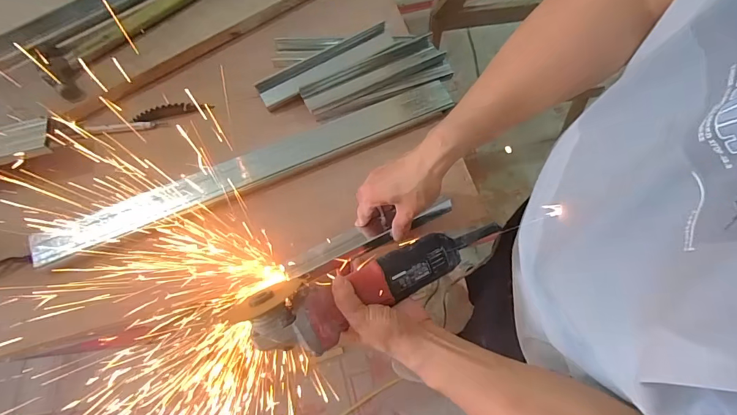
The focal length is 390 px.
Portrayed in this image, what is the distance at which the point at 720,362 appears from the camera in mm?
177

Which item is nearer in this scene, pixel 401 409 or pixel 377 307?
pixel 377 307

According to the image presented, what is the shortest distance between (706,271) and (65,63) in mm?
765

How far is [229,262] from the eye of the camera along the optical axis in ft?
1.696

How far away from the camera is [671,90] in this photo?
0.798 ft

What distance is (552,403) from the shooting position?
0.325 m

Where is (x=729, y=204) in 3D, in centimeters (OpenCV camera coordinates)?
(17.8, -0.1, 19.2)

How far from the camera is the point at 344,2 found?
0.698m

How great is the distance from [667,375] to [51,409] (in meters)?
1.481

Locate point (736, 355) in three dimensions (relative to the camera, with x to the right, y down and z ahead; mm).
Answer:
(161, 65, 171)

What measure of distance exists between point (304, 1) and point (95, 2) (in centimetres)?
32.7

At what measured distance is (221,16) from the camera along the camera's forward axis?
0.636 m

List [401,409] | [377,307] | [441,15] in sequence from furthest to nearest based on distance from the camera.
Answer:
[401,409]
[441,15]
[377,307]

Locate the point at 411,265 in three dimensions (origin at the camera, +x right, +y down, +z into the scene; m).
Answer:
(0.051, 0.070, 0.466)

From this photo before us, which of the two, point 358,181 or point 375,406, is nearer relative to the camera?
point 358,181

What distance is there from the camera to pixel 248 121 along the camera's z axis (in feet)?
1.946

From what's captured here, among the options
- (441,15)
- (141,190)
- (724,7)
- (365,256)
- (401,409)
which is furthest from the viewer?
(401,409)

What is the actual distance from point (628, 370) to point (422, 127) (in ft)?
1.382

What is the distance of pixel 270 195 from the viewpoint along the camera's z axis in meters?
0.552

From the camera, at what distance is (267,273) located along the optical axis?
0.515 meters

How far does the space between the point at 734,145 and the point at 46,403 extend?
5.081 feet

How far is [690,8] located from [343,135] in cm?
40.8

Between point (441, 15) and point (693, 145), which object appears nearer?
point (693, 145)
